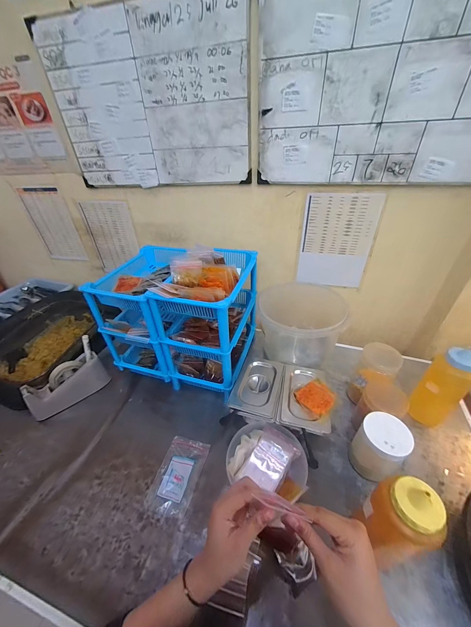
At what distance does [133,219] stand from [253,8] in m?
0.640

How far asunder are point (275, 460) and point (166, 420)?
30.3 centimetres

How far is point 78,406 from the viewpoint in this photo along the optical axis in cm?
67.5

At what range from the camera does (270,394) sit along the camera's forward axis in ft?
1.972

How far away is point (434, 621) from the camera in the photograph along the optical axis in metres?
0.379

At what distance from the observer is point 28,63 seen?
26.14 inches

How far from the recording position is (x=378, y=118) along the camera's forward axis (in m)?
0.555

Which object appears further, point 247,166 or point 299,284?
point 299,284

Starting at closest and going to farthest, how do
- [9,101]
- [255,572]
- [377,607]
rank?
[377,607] → [255,572] → [9,101]

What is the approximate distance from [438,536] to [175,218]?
0.958 meters

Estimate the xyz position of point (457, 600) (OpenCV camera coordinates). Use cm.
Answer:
(36.3, 46.9, 39.3)

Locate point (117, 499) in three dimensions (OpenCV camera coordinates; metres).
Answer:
(-0.248, 0.393, 0.508)

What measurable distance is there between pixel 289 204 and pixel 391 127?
0.279 m

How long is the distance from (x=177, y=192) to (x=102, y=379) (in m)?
0.645

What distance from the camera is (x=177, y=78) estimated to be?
1.986 ft

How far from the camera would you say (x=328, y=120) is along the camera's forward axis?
580 millimetres

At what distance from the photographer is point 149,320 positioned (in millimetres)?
601

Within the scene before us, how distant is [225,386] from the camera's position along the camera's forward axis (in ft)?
2.163

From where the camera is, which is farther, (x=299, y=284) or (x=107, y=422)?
(x=299, y=284)

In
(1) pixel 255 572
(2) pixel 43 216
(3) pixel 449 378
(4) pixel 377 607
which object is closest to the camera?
(4) pixel 377 607

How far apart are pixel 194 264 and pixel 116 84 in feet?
1.749

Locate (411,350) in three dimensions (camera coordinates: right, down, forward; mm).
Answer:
(657, 139, 898)

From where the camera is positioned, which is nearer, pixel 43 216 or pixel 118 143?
pixel 118 143
